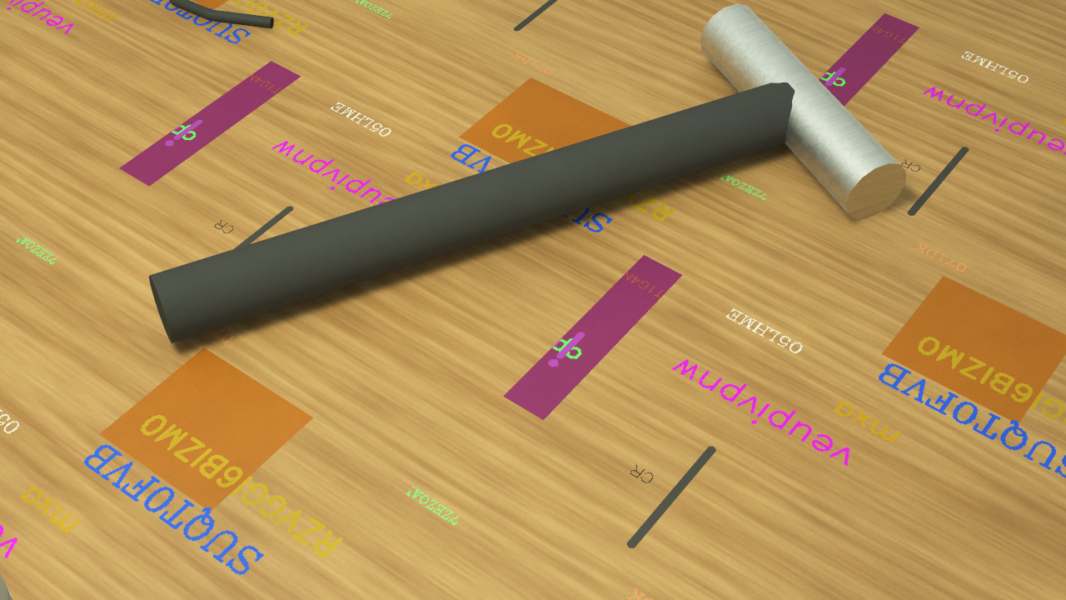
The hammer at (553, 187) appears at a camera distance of 558 mm.
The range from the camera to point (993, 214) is 582 mm.
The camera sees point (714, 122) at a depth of 580 mm.
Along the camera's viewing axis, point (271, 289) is 526 mm out.
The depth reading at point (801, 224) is 577 mm.
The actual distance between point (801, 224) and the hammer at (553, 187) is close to 98 mm.
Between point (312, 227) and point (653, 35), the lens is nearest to point (312, 227).
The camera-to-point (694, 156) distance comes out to 578 mm.
